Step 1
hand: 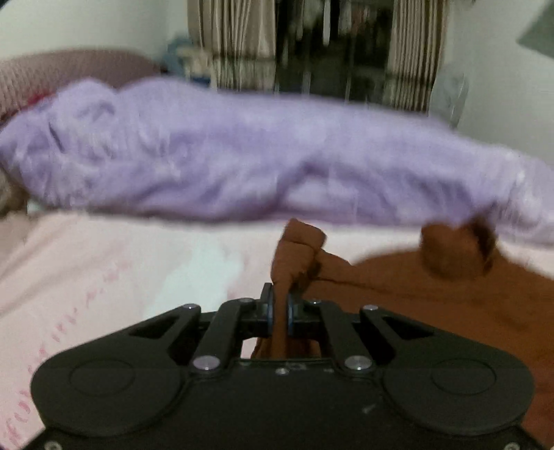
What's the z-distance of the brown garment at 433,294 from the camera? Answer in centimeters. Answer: about 24.0 centimetres
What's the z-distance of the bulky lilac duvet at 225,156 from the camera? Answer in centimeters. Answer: about 46.7 centimetres
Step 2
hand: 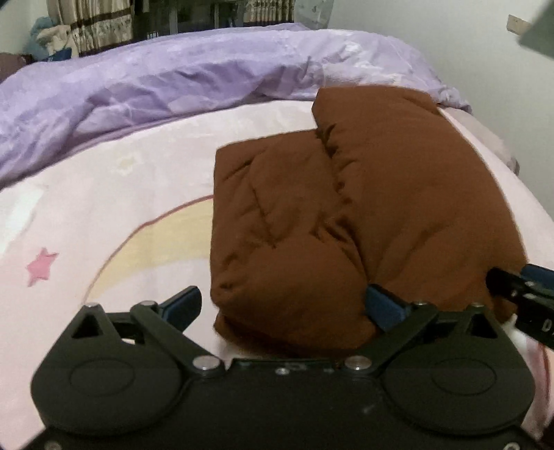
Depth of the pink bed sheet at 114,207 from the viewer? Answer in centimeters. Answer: about 25.2 centimetres
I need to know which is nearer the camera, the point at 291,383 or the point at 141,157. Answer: the point at 291,383
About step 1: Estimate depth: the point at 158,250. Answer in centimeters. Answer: about 32.5 centimetres
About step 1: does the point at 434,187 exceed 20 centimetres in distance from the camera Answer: yep
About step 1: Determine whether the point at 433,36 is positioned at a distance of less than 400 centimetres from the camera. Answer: yep
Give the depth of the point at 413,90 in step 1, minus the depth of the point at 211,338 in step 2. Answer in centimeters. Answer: 175.2 centimetres
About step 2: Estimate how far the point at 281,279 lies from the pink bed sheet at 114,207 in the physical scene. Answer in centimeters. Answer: about 24.2 centimetres
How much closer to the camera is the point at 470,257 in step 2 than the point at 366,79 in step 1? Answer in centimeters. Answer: 248.3 centimetres
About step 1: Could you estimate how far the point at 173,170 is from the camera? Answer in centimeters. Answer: about 39.3 centimetres
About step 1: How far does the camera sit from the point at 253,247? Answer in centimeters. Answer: about 34.6 centimetres
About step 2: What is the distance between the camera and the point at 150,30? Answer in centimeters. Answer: about 209.8 centimetres
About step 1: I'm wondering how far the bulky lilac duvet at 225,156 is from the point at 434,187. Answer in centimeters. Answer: about 39.7 centimetres
